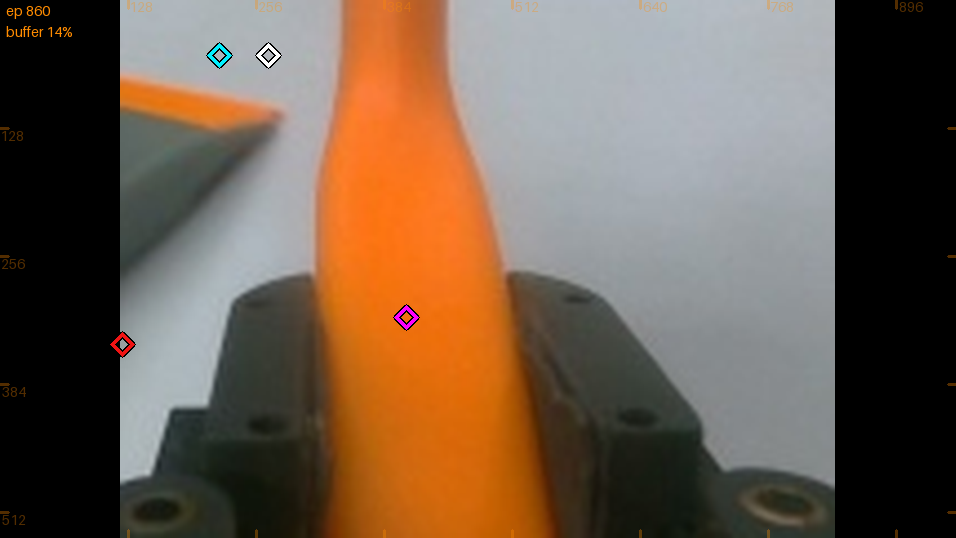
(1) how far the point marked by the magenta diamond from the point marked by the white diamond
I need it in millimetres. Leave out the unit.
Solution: 210
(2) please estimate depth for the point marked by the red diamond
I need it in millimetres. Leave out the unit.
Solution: 218
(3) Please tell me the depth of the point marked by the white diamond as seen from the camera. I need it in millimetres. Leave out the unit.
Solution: 281
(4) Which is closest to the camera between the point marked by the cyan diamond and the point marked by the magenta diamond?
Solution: point marked by the magenta diamond
